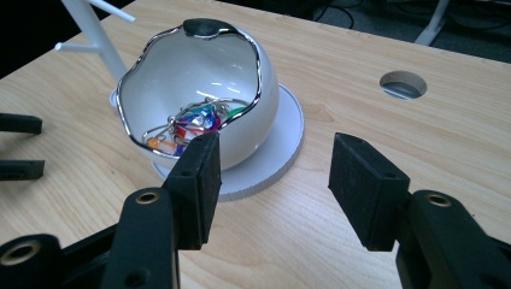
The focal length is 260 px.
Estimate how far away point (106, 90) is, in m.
0.371
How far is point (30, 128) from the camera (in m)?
0.322
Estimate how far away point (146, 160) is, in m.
0.284
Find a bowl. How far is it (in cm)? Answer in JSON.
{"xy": [198, 88], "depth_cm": 27.0}
